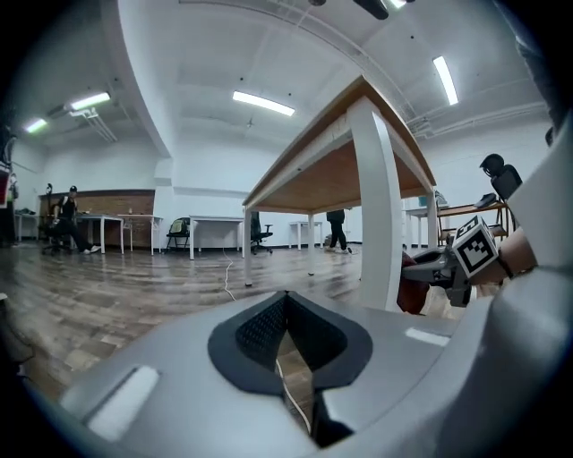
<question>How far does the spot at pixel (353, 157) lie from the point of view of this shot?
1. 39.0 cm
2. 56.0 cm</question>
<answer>1</answer>
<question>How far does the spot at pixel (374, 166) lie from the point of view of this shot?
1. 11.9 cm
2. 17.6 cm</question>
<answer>2</answer>
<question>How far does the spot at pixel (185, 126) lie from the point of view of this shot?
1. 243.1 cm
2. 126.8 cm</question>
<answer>1</answer>
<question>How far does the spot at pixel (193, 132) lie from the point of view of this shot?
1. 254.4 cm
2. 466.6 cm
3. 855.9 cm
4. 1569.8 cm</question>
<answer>1</answer>
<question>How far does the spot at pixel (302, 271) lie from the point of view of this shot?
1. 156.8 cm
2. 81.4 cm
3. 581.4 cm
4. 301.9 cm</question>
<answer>1</answer>
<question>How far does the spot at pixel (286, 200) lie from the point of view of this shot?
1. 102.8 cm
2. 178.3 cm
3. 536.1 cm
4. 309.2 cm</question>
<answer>1</answer>
